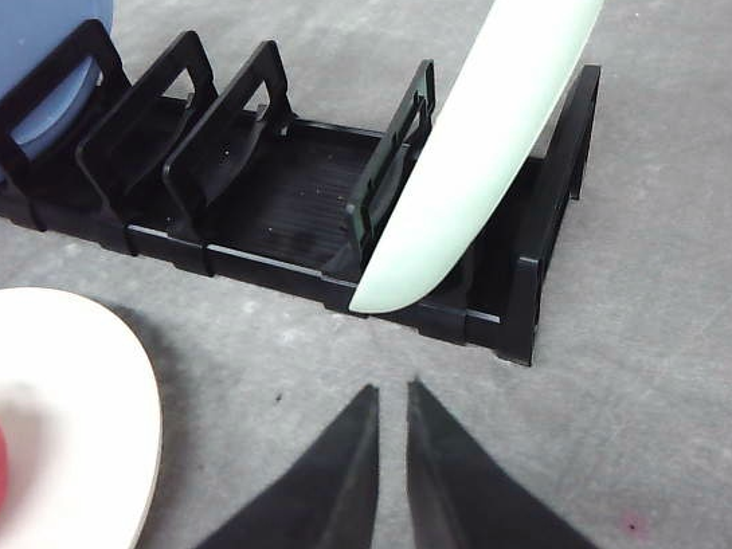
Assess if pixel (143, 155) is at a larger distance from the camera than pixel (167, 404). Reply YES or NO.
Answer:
YES
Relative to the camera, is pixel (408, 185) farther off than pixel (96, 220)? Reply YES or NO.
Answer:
NO
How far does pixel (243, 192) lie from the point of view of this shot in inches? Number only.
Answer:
14.0
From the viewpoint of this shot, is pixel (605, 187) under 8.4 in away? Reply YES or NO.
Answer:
NO
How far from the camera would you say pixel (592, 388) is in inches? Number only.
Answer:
10.3
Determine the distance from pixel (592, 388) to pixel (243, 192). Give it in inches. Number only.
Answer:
8.5
